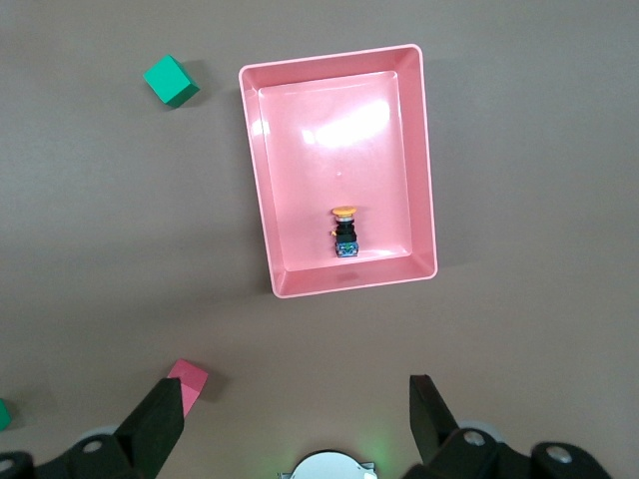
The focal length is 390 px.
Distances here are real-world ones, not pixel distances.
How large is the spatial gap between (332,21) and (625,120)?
49.2 cm

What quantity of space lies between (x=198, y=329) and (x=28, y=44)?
0.507 meters

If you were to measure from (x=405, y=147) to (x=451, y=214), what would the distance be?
13.7 centimetres

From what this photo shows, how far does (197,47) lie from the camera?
1.881 feet

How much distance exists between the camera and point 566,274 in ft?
2.203

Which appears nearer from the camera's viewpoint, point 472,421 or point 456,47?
point 456,47

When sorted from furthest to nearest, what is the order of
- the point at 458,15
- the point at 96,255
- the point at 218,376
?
the point at 218,376, the point at 96,255, the point at 458,15

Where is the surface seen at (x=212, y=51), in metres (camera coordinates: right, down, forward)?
(-0.164, -0.285, 0.575)

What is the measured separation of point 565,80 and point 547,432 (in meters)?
0.644

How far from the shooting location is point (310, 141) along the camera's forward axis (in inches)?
24.01

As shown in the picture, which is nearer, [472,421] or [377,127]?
[377,127]

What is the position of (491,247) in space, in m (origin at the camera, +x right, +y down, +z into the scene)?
(0.290, 0.012, 0.657)

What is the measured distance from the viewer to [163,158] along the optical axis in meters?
0.608

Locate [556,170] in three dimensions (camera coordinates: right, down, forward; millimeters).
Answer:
(386, -117, 630)

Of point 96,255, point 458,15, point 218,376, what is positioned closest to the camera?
point 458,15

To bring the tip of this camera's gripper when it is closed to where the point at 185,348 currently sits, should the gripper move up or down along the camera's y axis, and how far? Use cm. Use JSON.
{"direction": "down", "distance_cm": 13.1}

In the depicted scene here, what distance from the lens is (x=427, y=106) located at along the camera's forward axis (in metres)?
0.602

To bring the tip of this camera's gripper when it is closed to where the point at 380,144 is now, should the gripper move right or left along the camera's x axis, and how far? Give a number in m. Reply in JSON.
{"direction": "right", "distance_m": 0.105}

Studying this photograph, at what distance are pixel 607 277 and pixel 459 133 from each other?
1.232ft

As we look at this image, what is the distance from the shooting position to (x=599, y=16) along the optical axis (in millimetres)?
580

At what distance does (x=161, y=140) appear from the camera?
1.973ft

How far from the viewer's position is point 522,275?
2.197 ft

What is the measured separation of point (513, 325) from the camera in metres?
0.690

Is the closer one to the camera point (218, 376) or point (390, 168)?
point (390, 168)

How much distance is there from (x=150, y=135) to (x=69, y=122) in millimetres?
124

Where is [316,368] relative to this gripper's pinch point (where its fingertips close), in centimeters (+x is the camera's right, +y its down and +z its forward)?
(0.0, 17.1, 53.4)

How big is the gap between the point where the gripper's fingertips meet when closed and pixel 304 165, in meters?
0.490
